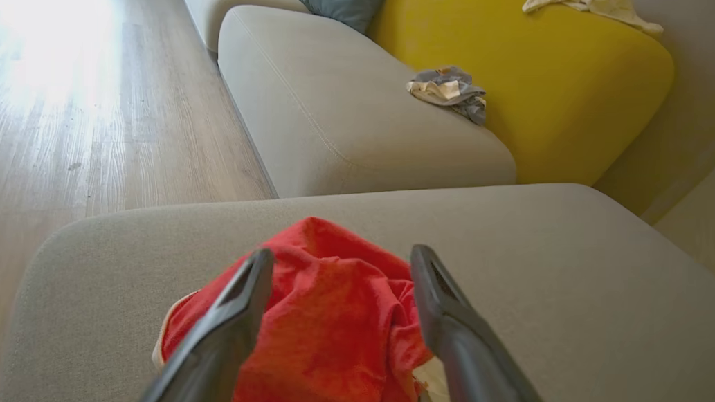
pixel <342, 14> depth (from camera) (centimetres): 123.1
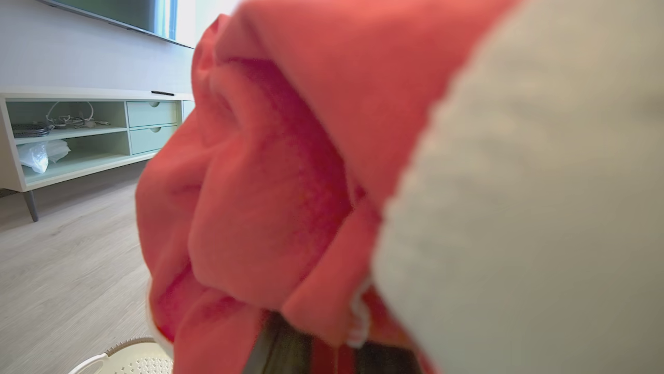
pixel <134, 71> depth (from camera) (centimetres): 165.0
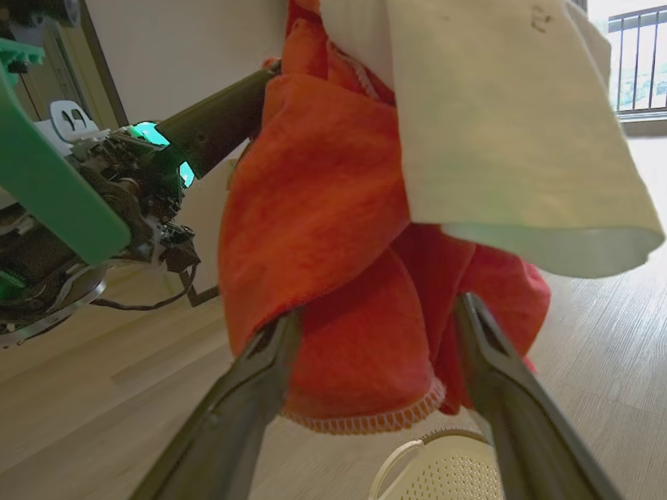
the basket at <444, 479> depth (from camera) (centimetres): 54.5
